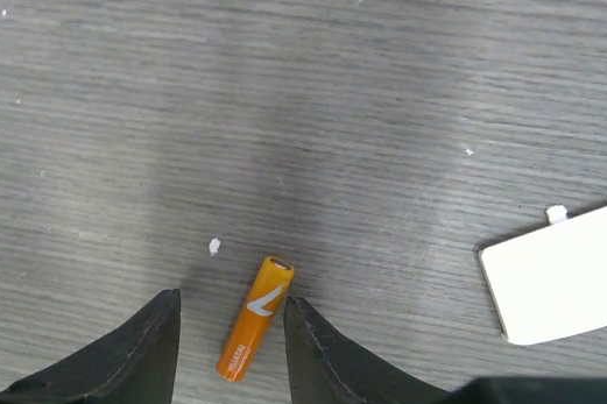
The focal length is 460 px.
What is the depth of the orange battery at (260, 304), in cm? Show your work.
Actual size ≈ 4.4 cm
Opposite edges: (225, 378), (282, 261)
Size in the image = sqrt((282 - 225)^2 + (378 - 261)^2) = 130 px
Distance = focal length * actual size / size in the image = 460 * 4.4 / 130 = 15.6 cm
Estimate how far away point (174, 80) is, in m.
0.137
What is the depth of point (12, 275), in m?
0.160
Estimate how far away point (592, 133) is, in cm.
12.6
